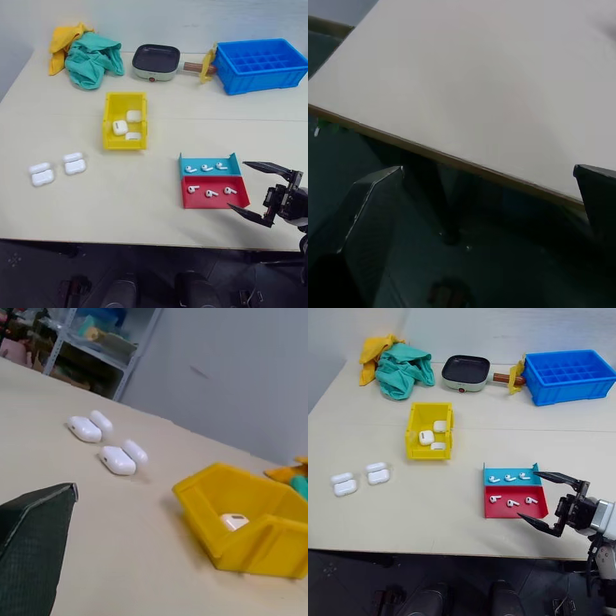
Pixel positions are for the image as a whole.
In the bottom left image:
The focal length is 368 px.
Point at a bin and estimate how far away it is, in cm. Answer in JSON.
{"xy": [255, 523], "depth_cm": 38.2}
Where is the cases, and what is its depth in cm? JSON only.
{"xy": [118, 461], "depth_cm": 49.3}
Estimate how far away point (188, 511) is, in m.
0.44
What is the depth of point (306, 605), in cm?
43.3
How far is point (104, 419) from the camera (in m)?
0.59
